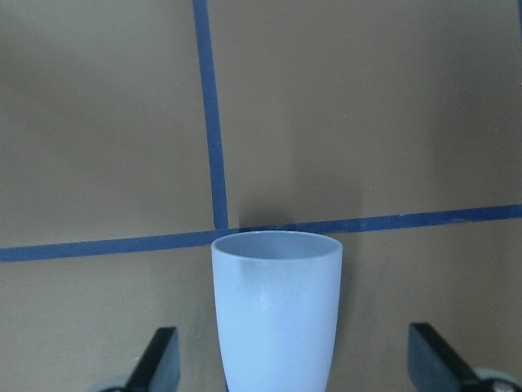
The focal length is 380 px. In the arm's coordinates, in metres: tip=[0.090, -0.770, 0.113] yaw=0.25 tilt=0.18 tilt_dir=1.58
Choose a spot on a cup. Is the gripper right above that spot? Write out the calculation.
Cup: at (278, 278)
Spot straight below the gripper: (283, 314)
Offset right in the image ~ -0.002 m
Offset up in the image ~ 0.019 m
Image right, in the arm's axes = (cos(yaw), sin(yaw)) = (cos(0.25), sin(0.25)) = (0.969, 0.247)
Image up, in the arm's axes = (-sin(yaw), cos(yaw)) = (-0.247, 0.969)
Move = offset right * image right + offset up * image up = -0.002 * (0.969, 0.247) + 0.019 * (-0.247, 0.969) = (-0.007, 0.018) m
New position = tip + move = (0.090, -0.770) + (-0.007, 0.018) = (0.083, -0.752) m
Distance to move = sqrt((-0.007)**2 + 0.018**2) = 0.019 m
Lined up (within 0.02 m)? 0.019 < 0.02, so yes
